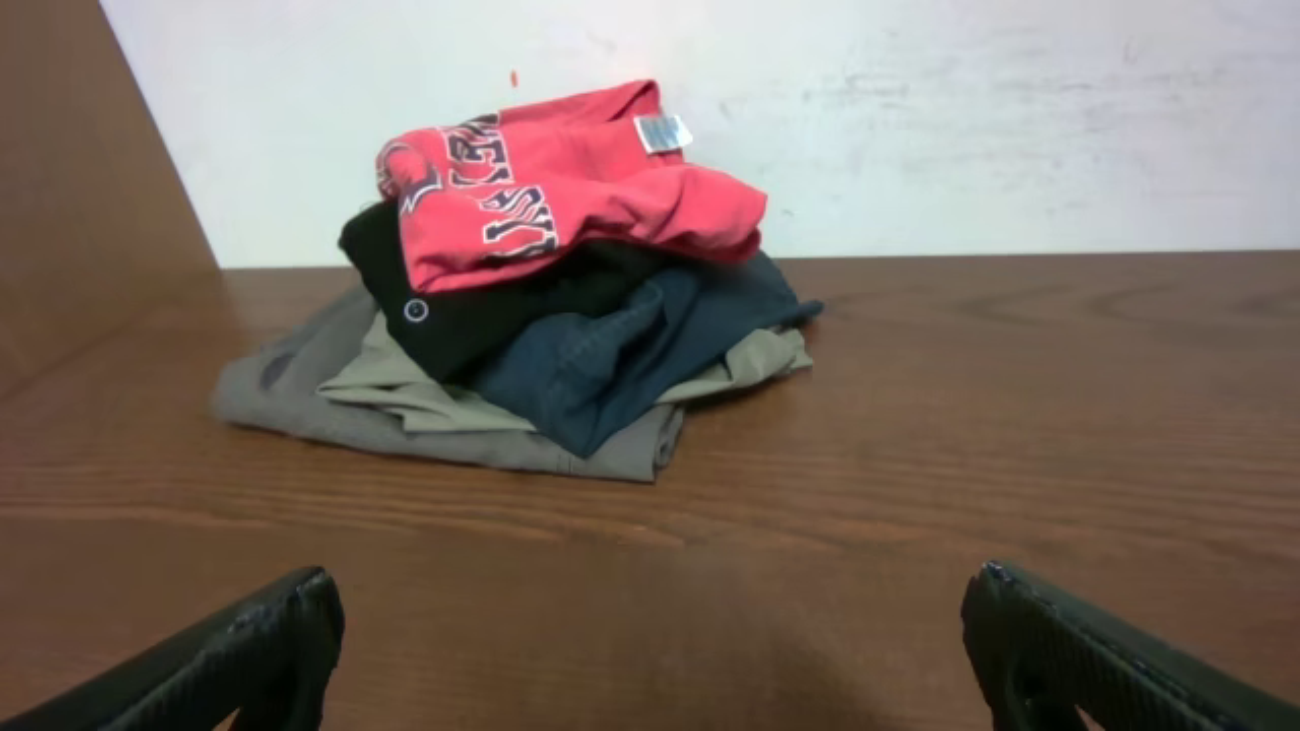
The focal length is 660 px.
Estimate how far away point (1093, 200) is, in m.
0.547
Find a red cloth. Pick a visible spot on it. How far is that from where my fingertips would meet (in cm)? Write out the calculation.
Where the fingertips would meet: pixel (648, 600), depth ≈ 9.5 cm
Red cloth: pixel (535, 179), depth ≈ 40.6 cm
Forward = object depth − fingertip depth = 40.6 − 9.5 = 31.1 cm
Right of the fingertips ≈ -7.3 cm
Down from the fingertips ≈ -14.9 cm
Total distance = √(forward² + right² + down²) = √(31.1² + (-7.3)² + (-14.9)²) = 35.2 cm
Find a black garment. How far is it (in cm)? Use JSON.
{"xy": [453, 327], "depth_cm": 35.5}
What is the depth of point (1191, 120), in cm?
50.7
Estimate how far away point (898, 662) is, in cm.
26.0
